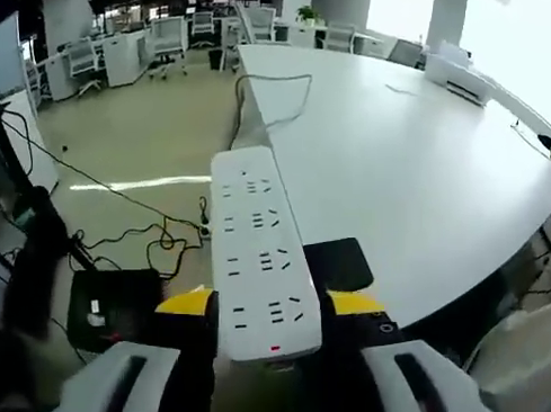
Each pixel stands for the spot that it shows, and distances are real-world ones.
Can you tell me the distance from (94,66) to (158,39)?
3.279 feet

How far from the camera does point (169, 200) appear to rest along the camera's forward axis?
3.984ft

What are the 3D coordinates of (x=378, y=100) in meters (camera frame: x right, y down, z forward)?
(0.263, -0.258, 0.515)

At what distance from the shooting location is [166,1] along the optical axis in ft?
7.882

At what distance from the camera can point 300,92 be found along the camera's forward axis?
0.479m

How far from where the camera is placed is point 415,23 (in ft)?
7.730

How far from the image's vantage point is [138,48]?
2.491 m

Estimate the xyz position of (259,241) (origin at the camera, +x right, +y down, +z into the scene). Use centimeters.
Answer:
(-1.3, 2.9, 19.2)

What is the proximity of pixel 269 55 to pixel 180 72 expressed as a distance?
2.988 metres

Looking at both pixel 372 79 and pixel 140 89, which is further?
pixel 140 89

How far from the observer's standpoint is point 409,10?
7.632 ft

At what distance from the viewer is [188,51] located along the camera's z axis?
3.971 m

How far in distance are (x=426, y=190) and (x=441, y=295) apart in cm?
15.6

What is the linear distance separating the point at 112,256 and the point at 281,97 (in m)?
1.047

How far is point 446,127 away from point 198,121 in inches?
73.48

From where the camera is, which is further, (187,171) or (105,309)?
(187,171)

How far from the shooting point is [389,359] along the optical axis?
0.060 metres

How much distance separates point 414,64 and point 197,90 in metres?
2.784

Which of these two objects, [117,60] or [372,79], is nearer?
[372,79]

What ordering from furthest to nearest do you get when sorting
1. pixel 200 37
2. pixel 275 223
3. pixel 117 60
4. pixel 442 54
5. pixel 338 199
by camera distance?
1. pixel 200 37
2. pixel 117 60
3. pixel 442 54
4. pixel 338 199
5. pixel 275 223

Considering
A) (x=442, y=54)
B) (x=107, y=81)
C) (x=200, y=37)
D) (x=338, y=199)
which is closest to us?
(x=338, y=199)

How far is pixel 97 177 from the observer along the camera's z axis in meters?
1.274

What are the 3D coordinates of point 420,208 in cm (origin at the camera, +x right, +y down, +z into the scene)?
(17.8, 0.7, 25.1)
